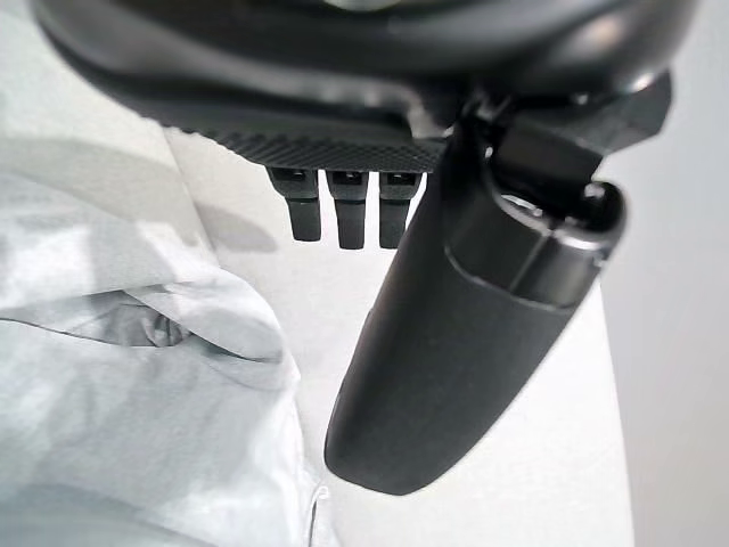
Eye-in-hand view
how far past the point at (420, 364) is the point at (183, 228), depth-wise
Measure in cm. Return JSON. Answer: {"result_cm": 19.4}
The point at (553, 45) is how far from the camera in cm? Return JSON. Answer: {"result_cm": 4.3}
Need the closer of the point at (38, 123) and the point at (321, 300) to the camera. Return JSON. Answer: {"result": "point at (38, 123)"}
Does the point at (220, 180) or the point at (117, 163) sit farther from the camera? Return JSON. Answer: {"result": "point at (220, 180)"}
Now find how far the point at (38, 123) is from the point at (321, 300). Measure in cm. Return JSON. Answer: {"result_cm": 21.6}
